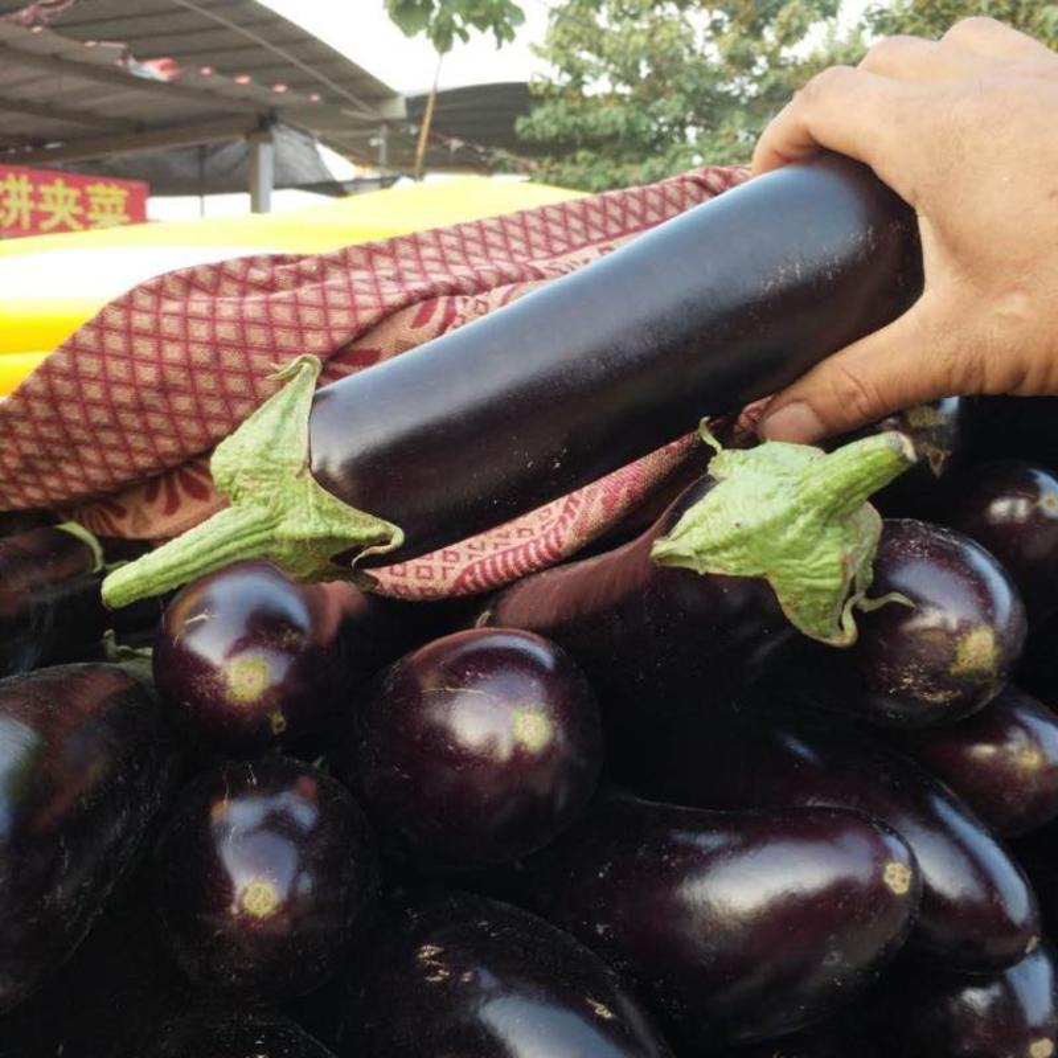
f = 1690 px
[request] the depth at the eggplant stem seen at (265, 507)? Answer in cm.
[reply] Approximately 51.1 cm.
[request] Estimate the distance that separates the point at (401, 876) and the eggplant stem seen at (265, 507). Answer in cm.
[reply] Approximately 13.5 cm.
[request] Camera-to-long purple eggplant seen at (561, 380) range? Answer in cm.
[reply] Approximately 54.6 cm.
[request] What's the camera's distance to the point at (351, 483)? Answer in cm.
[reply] Approximately 51.7 cm.
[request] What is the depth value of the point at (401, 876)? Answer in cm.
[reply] Approximately 55.7 cm.
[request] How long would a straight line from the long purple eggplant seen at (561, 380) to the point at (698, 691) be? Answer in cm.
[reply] Approximately 11.0 cm.
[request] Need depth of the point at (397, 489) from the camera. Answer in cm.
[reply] Approximately 52.3 cm.
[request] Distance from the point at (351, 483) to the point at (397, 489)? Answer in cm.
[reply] Approximately 1.5 cm.
